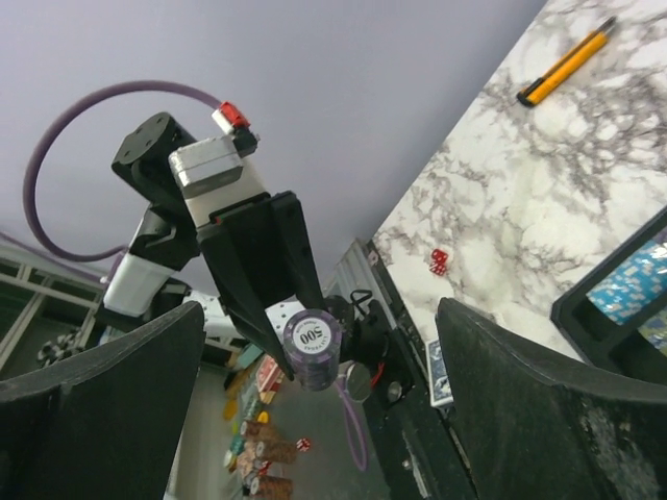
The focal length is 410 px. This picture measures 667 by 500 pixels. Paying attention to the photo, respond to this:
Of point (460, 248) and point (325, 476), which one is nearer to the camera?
point (460, 248)

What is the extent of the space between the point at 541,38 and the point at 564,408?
0.739m

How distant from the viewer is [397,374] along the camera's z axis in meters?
0.620

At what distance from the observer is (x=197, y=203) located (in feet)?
0.962

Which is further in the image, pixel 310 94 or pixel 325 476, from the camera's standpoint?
pixel 310 94

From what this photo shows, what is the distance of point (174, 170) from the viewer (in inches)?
10.24

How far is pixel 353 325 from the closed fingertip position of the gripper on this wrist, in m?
0.484

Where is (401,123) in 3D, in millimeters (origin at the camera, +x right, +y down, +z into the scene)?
(123, -246, 774)

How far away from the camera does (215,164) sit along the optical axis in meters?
0.258

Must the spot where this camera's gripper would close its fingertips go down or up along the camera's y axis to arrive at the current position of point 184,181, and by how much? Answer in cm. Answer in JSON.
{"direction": "up", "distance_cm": 6.4}

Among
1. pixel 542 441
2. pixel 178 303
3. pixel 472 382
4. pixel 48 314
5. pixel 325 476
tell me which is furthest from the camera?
pixel 48 314

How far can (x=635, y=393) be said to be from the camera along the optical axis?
0.060 metres

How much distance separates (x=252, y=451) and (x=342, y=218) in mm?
509

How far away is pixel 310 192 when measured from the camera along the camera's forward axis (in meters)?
0.821

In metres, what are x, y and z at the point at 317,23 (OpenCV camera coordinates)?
(-0.031, -0.373, 0.659)

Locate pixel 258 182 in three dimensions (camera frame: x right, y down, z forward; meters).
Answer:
(-0.059, -0.053, 0.310)

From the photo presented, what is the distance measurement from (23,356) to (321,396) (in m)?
2.121

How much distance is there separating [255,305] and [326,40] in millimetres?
545

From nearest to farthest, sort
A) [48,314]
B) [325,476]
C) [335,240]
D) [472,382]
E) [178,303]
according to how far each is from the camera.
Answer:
[472,382]
[178,303]
[325,476]
[335,240]
[48,314]

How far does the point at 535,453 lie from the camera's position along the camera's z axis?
7.5 cm

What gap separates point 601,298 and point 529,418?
32.7 cm

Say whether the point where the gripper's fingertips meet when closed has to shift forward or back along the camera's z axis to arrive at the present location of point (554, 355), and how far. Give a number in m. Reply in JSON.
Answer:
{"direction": "back", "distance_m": 0.061}

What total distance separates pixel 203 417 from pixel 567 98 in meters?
2.702

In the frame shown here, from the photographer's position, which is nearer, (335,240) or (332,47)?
(332,47)

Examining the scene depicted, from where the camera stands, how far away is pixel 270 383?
93.8 cm

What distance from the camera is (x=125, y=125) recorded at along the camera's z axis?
671mm

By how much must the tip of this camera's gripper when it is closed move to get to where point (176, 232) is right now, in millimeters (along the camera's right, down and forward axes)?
(-147, -39, 241)
